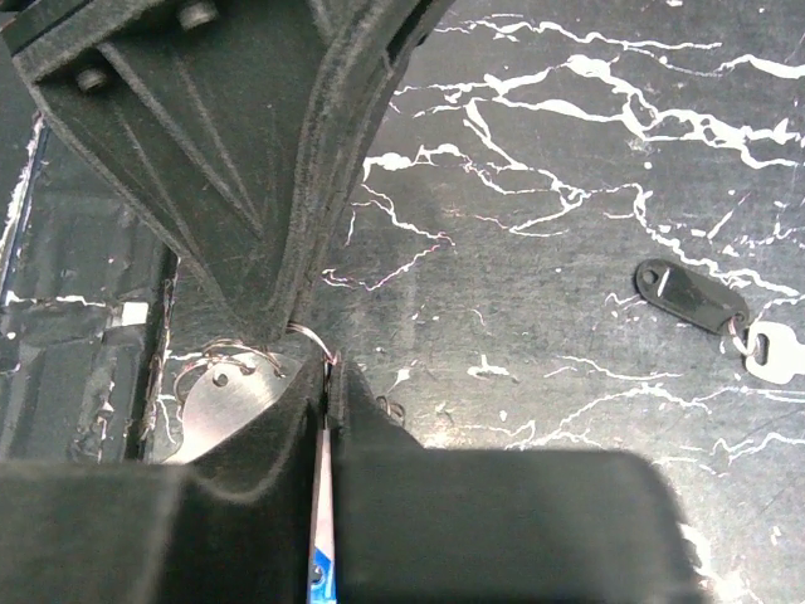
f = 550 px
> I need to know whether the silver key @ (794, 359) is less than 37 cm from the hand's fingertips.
yes
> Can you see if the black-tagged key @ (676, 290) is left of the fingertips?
no
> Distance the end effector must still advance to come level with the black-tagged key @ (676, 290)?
7 cm
